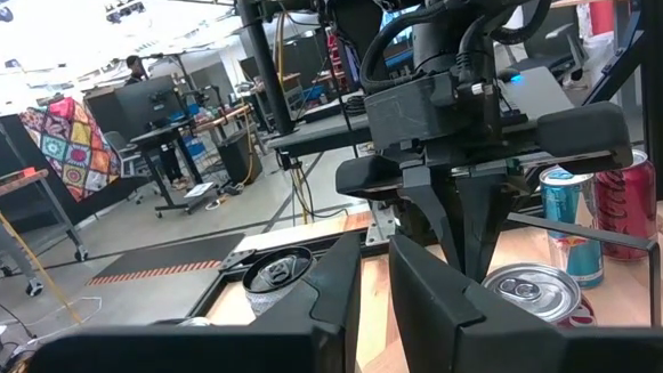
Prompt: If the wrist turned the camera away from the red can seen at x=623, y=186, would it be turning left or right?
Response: left

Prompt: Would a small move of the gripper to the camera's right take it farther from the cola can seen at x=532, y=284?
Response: no

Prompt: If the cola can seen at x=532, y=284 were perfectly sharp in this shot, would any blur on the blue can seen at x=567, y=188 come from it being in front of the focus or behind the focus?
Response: behind the focus

